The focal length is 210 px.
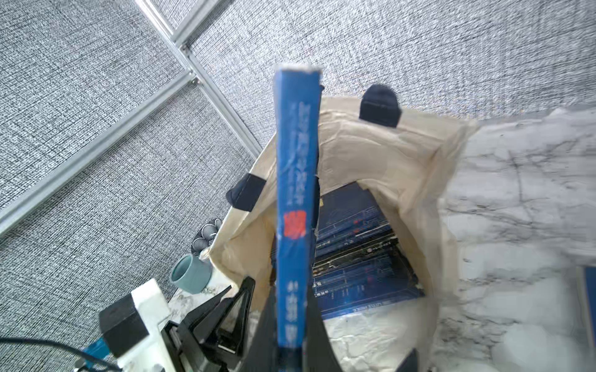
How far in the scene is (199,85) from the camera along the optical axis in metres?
0.739

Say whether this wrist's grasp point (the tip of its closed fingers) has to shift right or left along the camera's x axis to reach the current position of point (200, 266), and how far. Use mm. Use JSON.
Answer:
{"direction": "left", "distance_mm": 247}

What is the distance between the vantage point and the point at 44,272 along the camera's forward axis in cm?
48.5

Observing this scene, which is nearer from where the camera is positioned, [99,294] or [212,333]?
[212,333]

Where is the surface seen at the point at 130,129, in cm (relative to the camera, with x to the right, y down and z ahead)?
(-45.9, -13.8, 59.7)

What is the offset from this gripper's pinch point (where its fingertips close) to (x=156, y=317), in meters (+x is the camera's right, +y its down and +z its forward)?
(-0.126, 0.067, 0.098)

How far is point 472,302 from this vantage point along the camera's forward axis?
27.0 cm

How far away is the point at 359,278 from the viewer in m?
0.318

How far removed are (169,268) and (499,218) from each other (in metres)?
0.819

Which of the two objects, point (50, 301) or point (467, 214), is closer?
point (467, 214)

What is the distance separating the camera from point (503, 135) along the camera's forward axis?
1.293 ft

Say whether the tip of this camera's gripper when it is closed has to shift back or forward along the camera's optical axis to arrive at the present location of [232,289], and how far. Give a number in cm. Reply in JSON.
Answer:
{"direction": "forward", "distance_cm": 16.6}

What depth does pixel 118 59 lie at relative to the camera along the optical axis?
0.584 metres

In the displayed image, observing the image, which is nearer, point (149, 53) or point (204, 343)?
point (204, 343)

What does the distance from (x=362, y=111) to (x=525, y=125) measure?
1.320 feet

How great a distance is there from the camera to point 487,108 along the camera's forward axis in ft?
1.473

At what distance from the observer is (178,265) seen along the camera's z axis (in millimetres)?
584

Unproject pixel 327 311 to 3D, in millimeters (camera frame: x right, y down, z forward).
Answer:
(57, 190, 325)

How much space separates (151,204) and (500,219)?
81.0cm

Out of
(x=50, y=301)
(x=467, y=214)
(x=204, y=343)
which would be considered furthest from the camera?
(x=50, y=301)

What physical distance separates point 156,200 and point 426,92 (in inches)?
31.25

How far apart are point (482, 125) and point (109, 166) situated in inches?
35.85

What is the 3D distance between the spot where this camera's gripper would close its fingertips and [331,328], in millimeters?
298

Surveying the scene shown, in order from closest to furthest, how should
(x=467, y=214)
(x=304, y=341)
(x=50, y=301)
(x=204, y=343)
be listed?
(x=304, y=341)
(x=204, y=343)
(x=467, y=214)
(x=50, y=301)

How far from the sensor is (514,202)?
316mm

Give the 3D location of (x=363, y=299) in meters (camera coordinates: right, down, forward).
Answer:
(0.106, 0.160, 0.303)

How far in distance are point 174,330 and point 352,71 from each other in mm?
590
